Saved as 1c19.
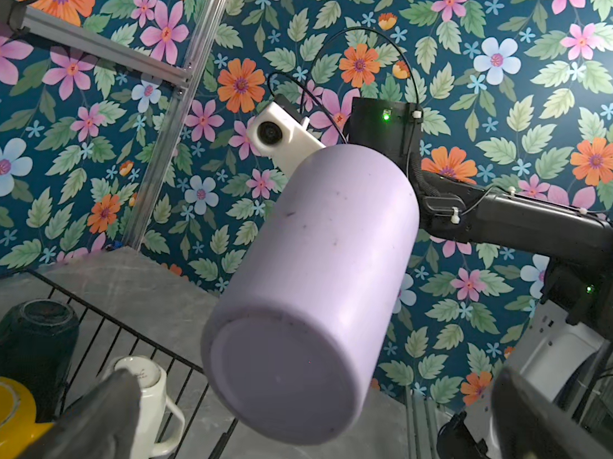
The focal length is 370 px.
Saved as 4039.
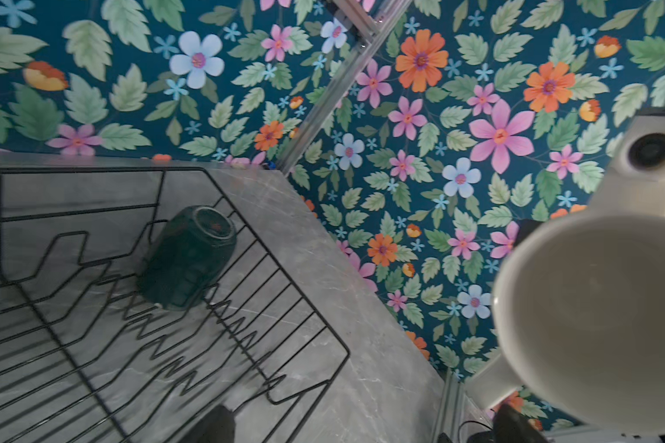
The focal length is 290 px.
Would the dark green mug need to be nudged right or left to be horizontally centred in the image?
right
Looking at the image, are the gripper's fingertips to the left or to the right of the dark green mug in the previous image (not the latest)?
right
